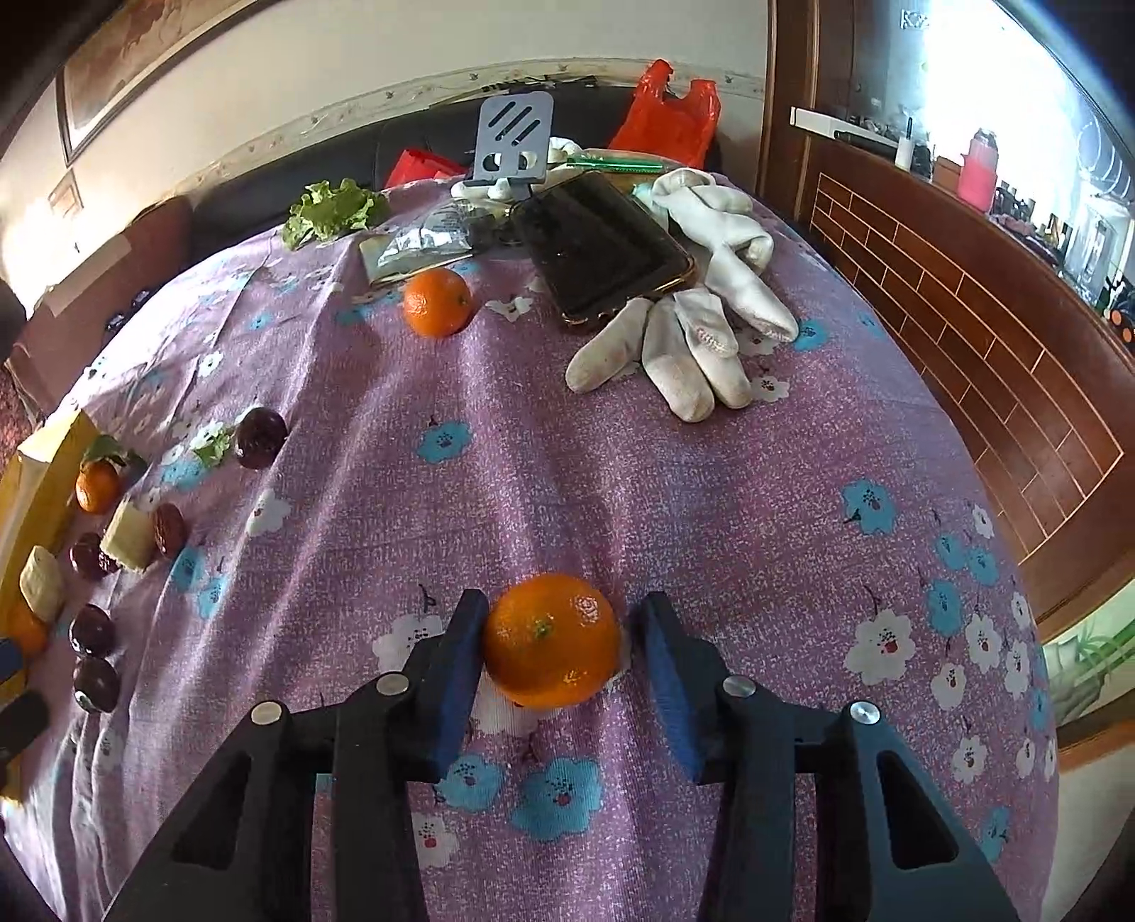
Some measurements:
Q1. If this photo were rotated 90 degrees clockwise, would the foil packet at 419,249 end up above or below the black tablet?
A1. above

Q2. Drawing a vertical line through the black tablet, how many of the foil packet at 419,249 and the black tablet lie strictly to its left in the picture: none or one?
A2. one

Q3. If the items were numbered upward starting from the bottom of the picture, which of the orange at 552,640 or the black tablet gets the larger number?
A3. the black tablet

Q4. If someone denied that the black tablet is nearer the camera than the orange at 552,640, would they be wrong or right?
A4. right

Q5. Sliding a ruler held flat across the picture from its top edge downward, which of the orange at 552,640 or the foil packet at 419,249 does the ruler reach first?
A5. the foil packet

